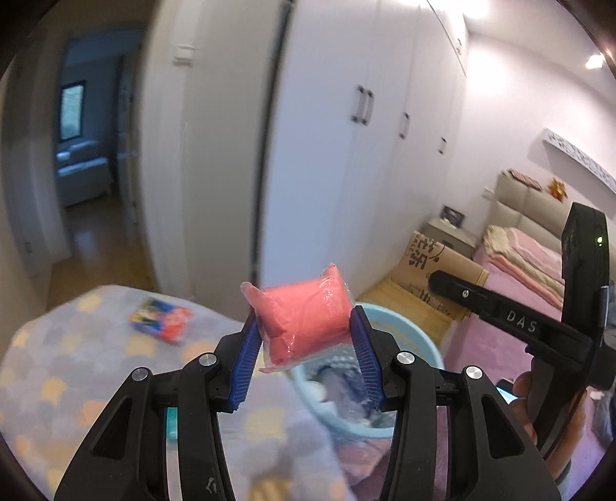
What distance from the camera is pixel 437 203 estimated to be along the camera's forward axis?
2.027 m

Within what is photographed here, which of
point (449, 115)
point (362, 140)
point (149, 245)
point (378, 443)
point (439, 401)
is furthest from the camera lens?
point (449, 115)

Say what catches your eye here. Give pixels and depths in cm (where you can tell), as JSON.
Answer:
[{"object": "pink bed", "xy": [520, 270]}, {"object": "colourful snack wrapper", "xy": [162, 320], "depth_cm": 28.9}, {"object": "light blue mesh basket", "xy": [420, 347]}, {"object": "cardboard box", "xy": [433, 266], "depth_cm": 18.1}]

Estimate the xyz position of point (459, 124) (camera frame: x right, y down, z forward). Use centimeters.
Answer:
(140.8, -120.7, 160.6)

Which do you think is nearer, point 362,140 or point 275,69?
point 275,69

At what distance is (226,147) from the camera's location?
581 mm

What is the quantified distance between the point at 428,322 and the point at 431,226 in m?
0.863

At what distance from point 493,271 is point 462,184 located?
1.121 metres

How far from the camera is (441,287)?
0.544 ft

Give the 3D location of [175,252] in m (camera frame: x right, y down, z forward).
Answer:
(-0.644, -0.015, 1.026)

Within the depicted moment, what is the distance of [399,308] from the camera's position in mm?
1511

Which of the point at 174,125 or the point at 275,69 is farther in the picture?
the point at 174,125

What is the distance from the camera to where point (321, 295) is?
126mm

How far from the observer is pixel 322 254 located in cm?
87.8

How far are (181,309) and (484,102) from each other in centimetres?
255.5

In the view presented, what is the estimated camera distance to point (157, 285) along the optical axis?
1066 millimetres

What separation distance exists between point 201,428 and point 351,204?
0.876m

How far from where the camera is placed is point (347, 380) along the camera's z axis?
0.450m
